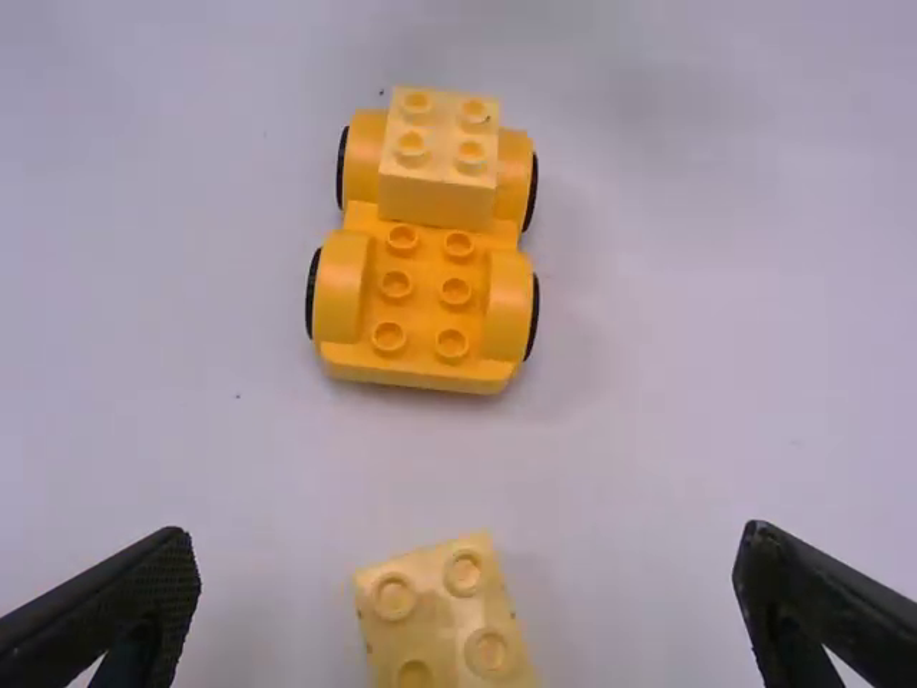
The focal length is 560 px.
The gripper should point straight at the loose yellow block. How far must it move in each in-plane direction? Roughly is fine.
0cm to the left; 3cm down

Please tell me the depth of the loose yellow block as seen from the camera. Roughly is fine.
roughly 12cm

